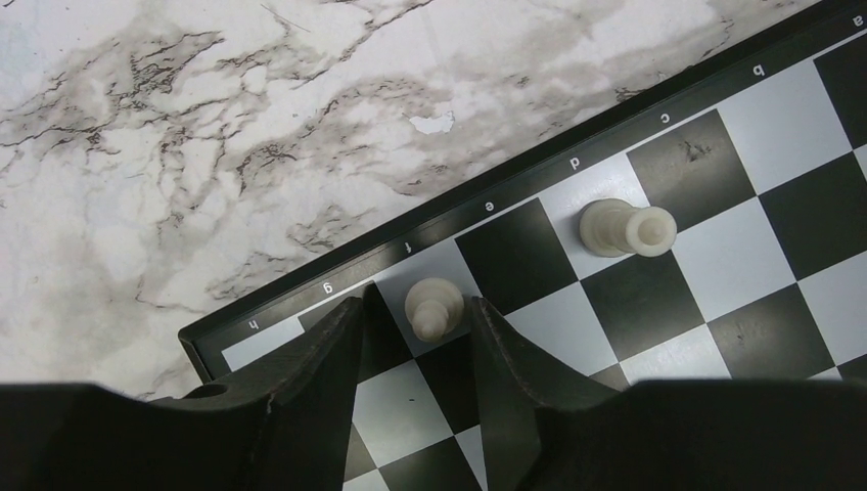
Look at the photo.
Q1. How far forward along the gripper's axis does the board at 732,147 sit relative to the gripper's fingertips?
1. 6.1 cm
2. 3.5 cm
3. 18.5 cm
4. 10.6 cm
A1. 2. 3.5 cm

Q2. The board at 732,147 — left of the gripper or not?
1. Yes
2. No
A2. 2. No

